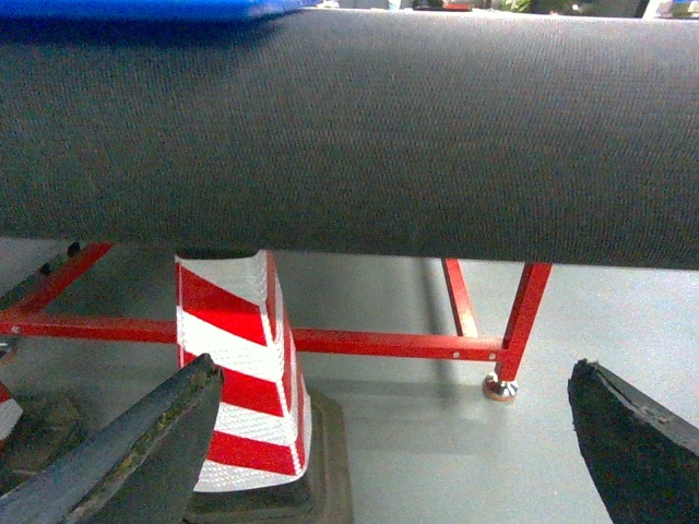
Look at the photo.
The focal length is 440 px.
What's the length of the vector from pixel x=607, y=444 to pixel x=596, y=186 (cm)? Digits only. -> 8.9
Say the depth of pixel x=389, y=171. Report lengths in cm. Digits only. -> 14.2
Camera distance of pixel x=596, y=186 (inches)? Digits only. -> 5.6
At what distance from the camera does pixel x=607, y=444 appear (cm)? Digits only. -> 8.7
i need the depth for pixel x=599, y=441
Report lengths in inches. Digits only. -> 3.6
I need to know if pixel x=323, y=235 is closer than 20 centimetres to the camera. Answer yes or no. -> yes
